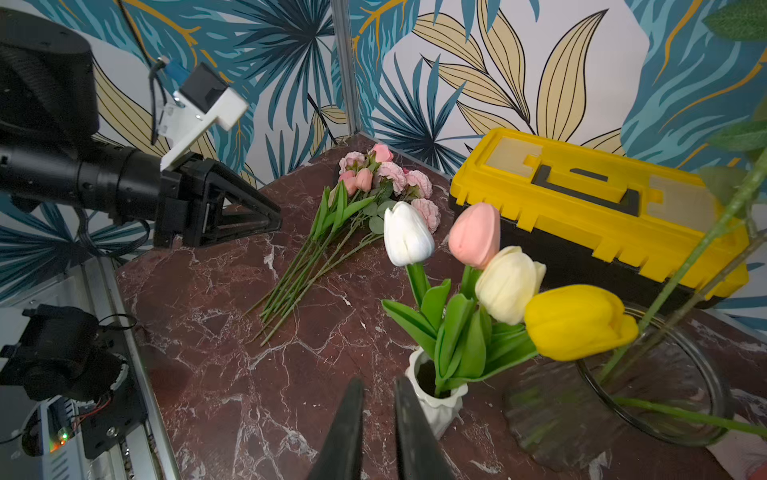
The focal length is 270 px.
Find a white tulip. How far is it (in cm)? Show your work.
Position in the image: (408, 241)
Opposite edges: (392, 208), (417, 262)
Size in the image = √((417 − 392)² + (262 − 208)²) = 60 px
True size ≈ 4.0 cm
Distance = focal length × true size ÷ size in the image = 270 × 4.0 ÷ 60 = 18.0 cm
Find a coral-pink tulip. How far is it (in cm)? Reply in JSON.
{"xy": [475, 232], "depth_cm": 18.0}
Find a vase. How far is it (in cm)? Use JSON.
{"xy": [440, 409], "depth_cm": 23.3}
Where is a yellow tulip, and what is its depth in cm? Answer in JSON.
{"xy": [579, 324], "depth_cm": 13.2}
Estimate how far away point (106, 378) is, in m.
0.395
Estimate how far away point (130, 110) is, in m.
0.528
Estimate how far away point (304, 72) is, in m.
0.734
